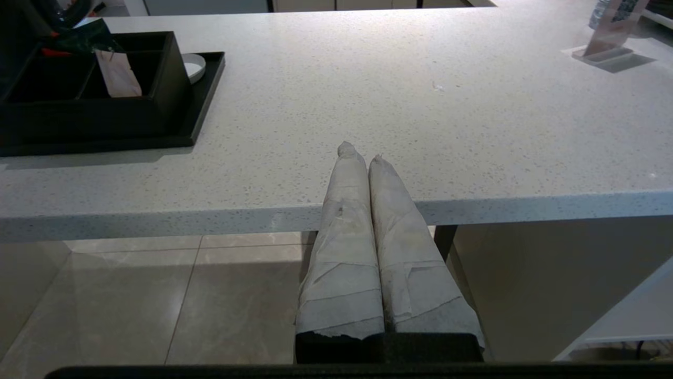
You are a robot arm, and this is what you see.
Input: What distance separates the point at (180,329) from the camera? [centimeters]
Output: approximately 109.0 centimeters
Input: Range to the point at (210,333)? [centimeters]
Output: approximately 108.0 centimeters
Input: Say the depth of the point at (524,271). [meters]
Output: approximately 0.797 meters
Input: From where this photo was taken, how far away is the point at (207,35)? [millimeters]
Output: approximately 581 millimeters
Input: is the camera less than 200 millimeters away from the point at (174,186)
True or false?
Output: false
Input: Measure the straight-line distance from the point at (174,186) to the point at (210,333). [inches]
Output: approximately 36.0 inches
